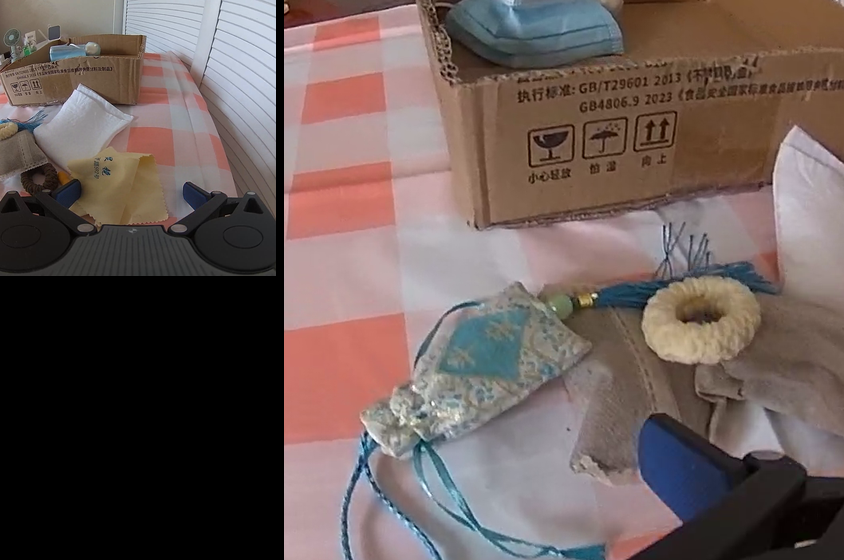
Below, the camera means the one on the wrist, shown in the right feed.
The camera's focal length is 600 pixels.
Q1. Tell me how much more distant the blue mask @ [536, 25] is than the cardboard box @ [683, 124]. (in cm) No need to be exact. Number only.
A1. 7

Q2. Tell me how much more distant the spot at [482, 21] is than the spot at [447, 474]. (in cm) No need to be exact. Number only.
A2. 18

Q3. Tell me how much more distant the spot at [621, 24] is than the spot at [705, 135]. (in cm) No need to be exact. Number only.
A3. 16

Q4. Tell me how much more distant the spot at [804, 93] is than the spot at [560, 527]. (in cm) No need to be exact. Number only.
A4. 9

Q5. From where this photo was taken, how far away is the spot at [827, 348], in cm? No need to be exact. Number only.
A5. 20

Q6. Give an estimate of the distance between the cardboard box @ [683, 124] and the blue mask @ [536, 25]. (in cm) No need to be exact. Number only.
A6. 13

